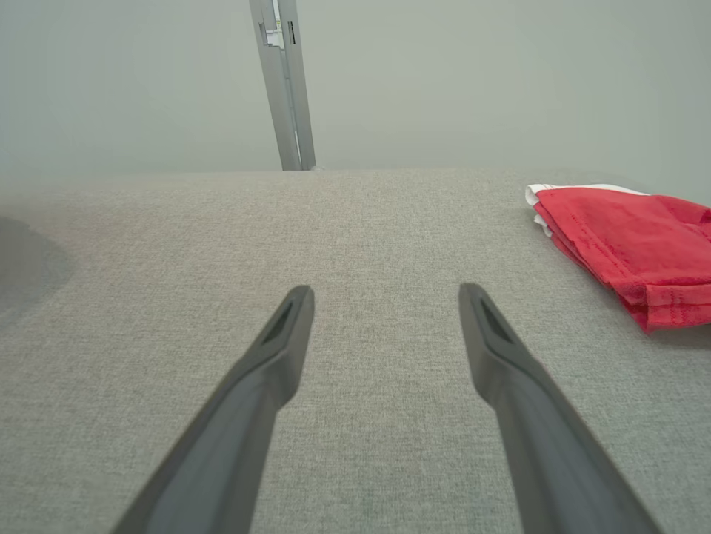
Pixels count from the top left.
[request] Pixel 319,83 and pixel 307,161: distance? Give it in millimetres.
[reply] About 146 mm.
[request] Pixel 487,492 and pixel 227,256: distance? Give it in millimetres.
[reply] About 234 mm.
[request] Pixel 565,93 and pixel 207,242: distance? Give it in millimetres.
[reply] About 645 mm.
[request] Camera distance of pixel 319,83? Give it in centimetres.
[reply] About 63.6 cm.
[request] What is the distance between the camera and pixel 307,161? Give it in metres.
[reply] About 0.723 m.
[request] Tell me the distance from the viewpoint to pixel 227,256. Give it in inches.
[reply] About 11.5 in.
